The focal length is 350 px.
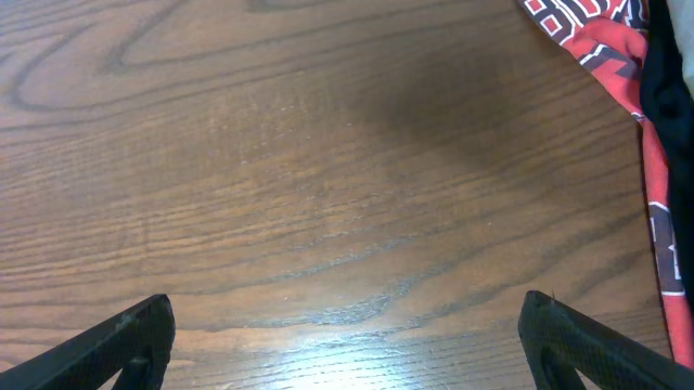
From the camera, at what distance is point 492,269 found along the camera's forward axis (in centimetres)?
21.1

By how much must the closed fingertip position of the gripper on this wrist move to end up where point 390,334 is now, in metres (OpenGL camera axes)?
(0.030, -0.053, -0.124)

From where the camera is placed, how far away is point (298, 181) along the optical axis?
24.5 cm

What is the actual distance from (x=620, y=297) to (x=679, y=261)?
0.03 meters

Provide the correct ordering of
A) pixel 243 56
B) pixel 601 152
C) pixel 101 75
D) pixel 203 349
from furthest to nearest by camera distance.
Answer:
1. pixel 101 75
2. pixel 243 56
3. pixel 203 349
4. pixel 601 152

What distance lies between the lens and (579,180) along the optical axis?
20.6 centimetres

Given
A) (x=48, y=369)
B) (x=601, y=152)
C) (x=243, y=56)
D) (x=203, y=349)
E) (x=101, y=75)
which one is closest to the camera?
(x=48, y=369)

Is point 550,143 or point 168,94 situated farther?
point 168,94

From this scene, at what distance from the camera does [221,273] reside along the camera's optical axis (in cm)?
25.0

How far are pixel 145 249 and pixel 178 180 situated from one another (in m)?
0.06

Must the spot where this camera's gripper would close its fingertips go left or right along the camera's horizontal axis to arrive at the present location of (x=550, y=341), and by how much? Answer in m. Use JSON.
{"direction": "right", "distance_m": 0.047}

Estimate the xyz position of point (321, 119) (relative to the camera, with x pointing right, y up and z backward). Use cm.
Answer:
(-1.6, 5.2, -24.7)

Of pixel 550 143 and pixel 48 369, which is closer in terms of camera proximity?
pixel 48 369

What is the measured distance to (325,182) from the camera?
0.24m

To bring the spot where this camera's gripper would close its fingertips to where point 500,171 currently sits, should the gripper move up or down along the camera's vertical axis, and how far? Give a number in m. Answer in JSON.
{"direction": "up", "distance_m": 0.048}

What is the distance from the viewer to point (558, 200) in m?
0.21

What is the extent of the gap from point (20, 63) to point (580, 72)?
17.74 inches

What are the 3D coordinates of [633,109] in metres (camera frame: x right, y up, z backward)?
(0.165, 0.048, -0.198)

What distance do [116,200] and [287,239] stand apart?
0.486 feet

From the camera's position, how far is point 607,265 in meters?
0.20

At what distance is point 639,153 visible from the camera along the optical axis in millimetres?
200

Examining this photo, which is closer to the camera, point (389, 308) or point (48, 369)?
point (48, 369)

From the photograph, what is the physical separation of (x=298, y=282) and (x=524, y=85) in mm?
193

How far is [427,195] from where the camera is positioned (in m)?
0.22

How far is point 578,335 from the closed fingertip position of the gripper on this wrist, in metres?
0.05

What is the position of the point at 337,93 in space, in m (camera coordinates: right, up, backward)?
(-0.004, 0.070, -0.246)

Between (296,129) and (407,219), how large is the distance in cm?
10.0
